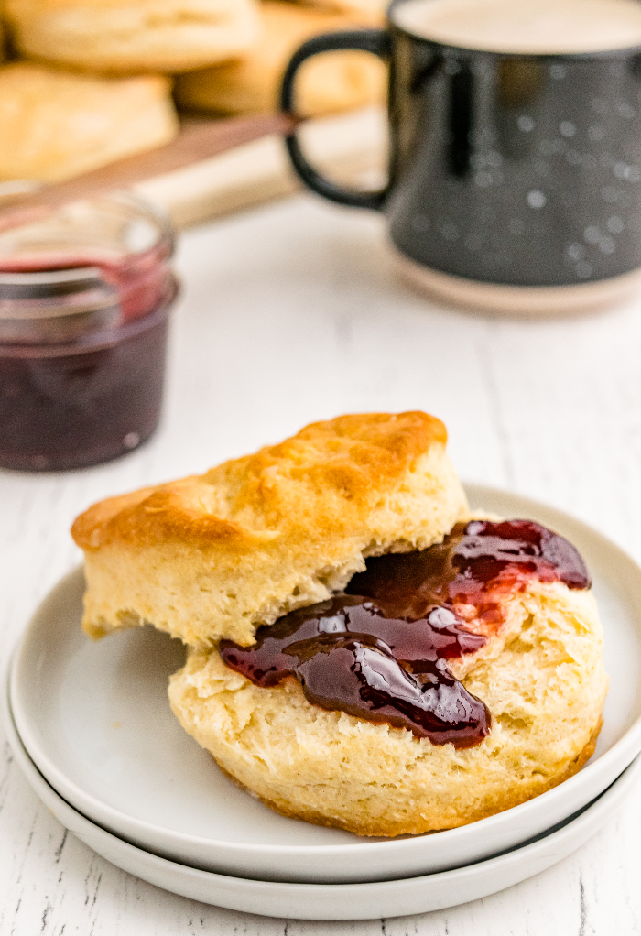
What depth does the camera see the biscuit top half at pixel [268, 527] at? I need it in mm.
Roughly 263 millimetres.

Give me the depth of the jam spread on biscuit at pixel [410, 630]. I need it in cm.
Roughly 25.5 centimetres.

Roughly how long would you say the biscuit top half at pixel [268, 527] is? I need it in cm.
Roughly 6.7 centimetres.

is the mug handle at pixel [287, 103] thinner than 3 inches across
Yes.

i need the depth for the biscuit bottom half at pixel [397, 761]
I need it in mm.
Roughly 245 millimetres.

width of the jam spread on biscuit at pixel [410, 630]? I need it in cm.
Roughly 3.5 centimetres.

